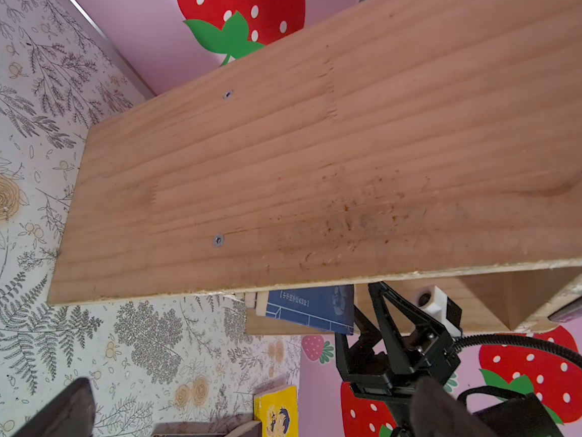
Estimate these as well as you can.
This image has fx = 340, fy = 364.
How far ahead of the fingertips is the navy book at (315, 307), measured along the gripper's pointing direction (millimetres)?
~173 millimetres

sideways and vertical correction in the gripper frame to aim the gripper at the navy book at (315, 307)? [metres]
right 0.053 metres, down 0.136 metres

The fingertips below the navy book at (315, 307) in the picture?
yes

